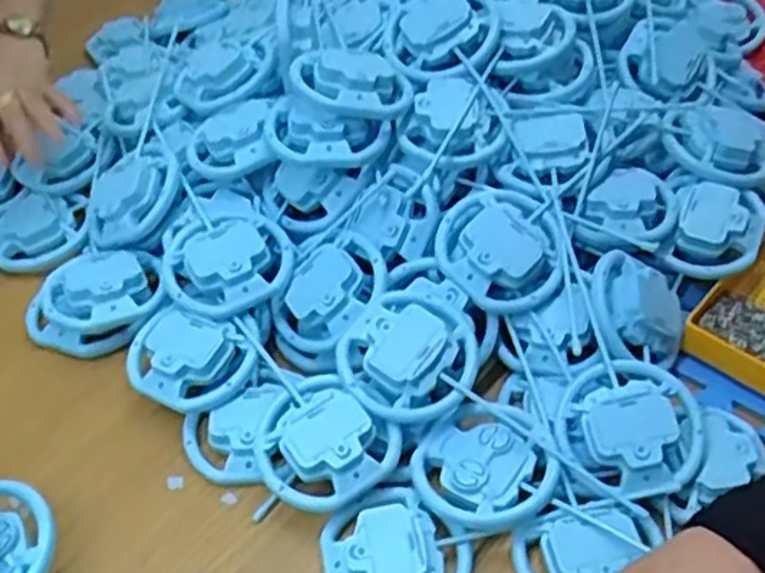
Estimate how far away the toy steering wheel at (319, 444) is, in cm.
57.7
